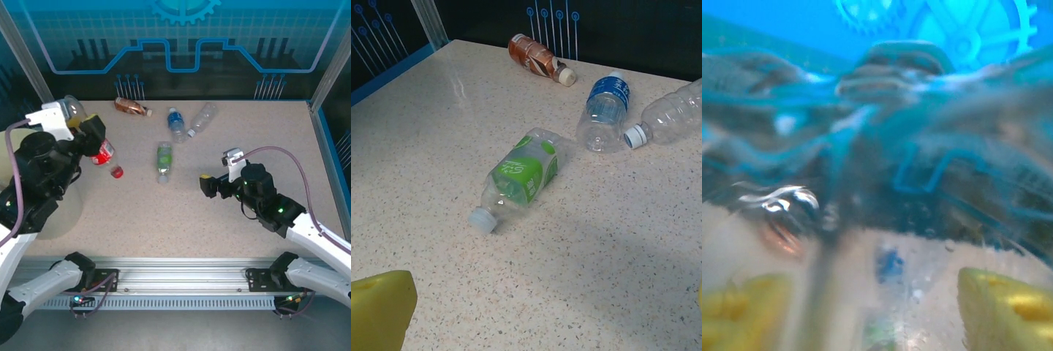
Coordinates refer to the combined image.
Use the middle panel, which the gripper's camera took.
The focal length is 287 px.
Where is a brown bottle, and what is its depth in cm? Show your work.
Location: (536, 55)
Opposite edges: (534, 73), (548, 50)
Size in the image = sqrt((548 - 534)**2 + (73 - 50)**2) = 27 px
True size ~ 5.2 cm
Distance = focal length * true size / size in the image = 287 * 5.2 / 27 = 55.3 cm
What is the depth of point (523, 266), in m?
0.333
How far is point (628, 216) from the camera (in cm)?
35.9
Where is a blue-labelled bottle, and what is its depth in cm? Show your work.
Location: (605, 109)
Opposite edges: (583, 110), (625, 117)
Size in the image = sqrt((625 - 583)**2 + (117 - 110)**2) = 43 px
True size ~ 6.3 cm
Distance = focal length * true size / size in the image = 287 * 6.3 / 43 = 42.0 cm
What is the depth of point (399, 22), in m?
0.710
